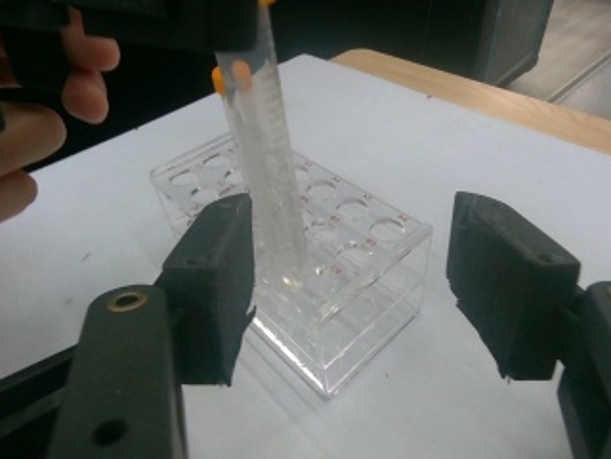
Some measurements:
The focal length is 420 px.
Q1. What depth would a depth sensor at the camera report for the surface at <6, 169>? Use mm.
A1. 143

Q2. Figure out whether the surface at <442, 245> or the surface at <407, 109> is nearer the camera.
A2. surface at <442, 245>

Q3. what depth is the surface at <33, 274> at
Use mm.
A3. 304

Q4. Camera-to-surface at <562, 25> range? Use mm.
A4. 2406

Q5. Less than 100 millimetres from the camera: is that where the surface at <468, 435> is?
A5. no

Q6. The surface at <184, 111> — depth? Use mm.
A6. 467

